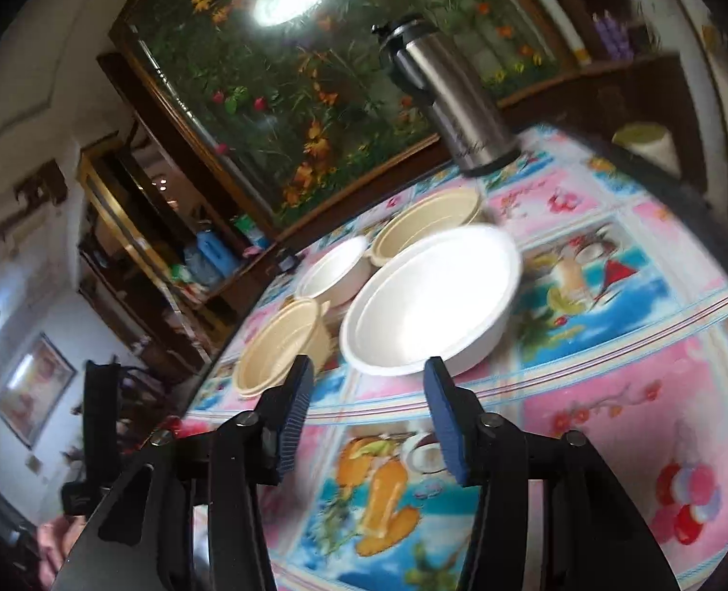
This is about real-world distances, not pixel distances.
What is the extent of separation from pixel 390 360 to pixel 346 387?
63mm

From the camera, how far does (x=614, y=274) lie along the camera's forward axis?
162 millimetres

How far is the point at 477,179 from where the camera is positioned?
0.45 meters

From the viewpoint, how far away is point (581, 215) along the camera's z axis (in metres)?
0.23

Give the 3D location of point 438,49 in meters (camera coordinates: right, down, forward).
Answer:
(0.113, -0.378, 0.329)

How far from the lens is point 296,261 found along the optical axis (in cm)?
74.7

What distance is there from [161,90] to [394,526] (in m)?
2.13

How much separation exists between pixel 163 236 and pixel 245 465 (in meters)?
2.57

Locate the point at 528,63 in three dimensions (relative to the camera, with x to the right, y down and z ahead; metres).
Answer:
(0.689, -0.976, 0.812)

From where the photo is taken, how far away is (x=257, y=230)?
1.62 m

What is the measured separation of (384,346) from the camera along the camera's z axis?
0.26 metres

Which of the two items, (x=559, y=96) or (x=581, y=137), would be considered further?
(x=559, y=96)

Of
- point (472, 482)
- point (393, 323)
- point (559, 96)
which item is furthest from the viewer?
point (559, 96)

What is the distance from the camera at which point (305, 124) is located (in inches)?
49.18

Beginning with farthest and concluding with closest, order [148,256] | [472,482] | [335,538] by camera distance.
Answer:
[148,256] → [335,538] → [472,482]

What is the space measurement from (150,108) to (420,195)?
1949 mm

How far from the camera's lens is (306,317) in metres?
0.38

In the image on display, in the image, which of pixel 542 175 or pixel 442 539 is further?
pixel 542 175

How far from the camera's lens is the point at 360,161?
133.4 cm

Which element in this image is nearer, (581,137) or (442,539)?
(442,539)

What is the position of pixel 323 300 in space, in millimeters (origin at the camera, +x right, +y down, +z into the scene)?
(-52, 6, 378)

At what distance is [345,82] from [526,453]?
143.5cm

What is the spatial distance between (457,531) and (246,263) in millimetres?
1776
